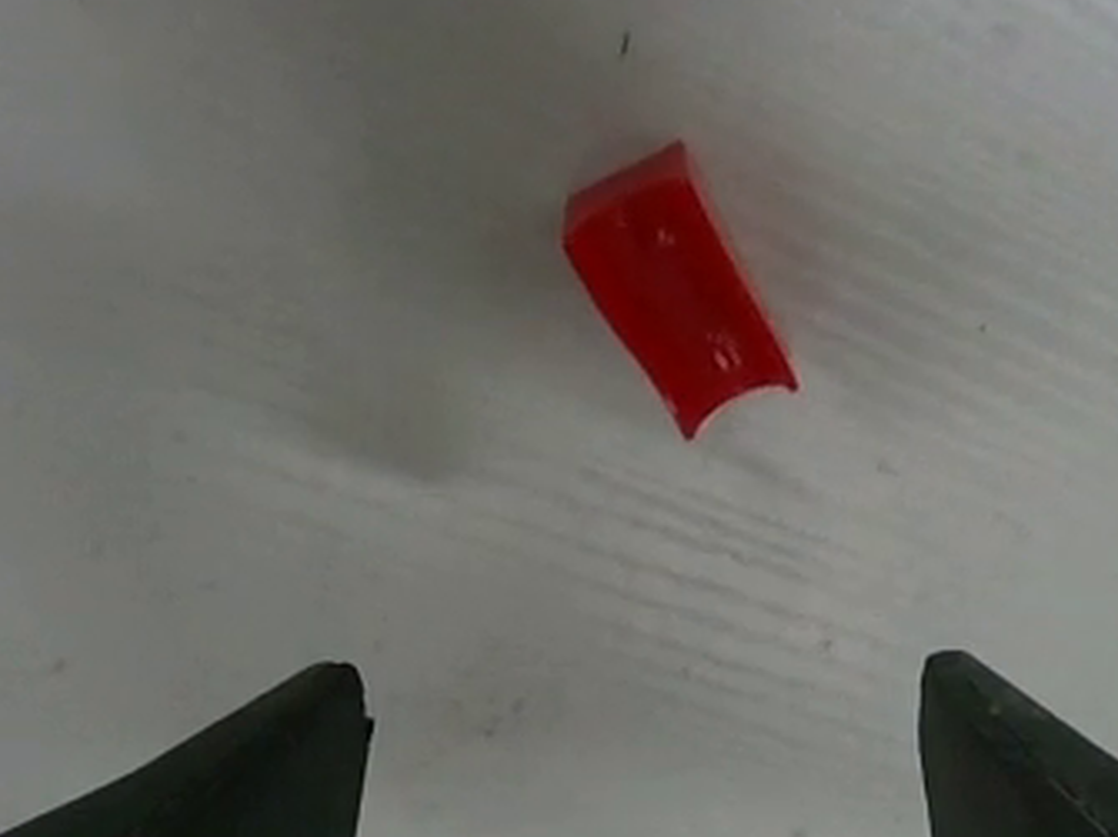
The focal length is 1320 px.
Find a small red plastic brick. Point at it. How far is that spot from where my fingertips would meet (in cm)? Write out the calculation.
Where the fingertips would meet: pixel (641, 686), depth ≈ 14.9 cm
Small red plastic brick: pixel (649, 248), depth ≈ 15.2 cm
Forward = object depth − fingertip depth = 15.2 − 14.9 = 0.3 cm
Right of the fingertips ≈ 0.1 cm
Down from the fingertips ≈ -5.0 cm
Distance = √(forward² + right² + down²) = √(0.3² + 0.1² + (-5.0)²) = 5.0 cm
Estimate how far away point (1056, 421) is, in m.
0.176
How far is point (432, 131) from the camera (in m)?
0.153
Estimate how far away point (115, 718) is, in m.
0.192
